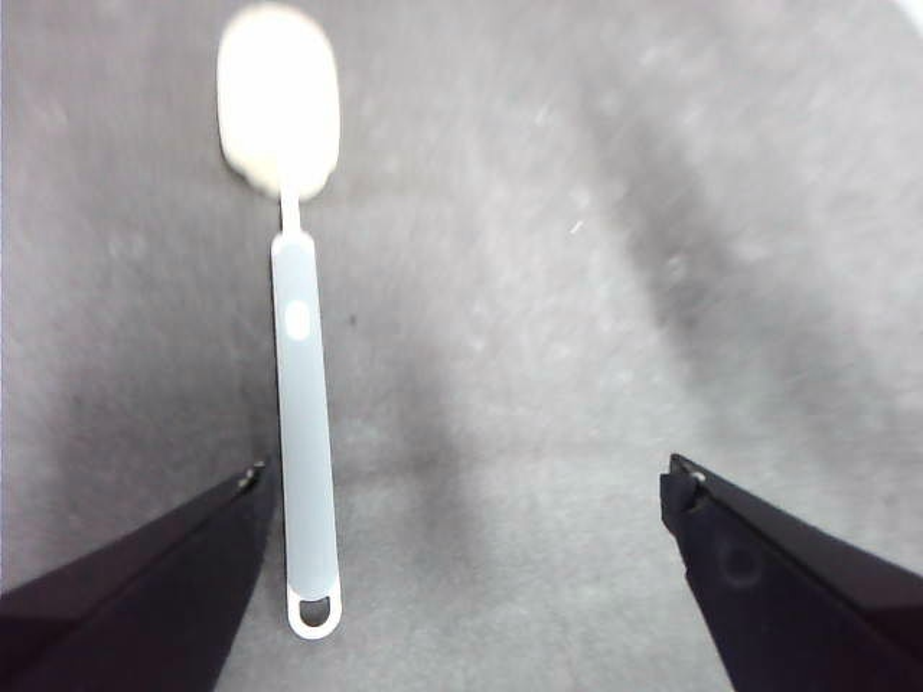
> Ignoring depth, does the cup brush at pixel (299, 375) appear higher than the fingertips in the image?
Yes.
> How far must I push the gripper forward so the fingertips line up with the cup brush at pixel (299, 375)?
Still 13 centimetres.
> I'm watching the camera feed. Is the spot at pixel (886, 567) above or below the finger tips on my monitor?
The spot at pixel (886, 567) appears below the finger tips in the image.
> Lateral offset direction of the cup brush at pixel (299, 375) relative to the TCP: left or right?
From what I can see, left.
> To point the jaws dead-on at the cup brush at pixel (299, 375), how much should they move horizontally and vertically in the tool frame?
It's 7 centimetres left and 3 centimetres down in the gripper's frame.
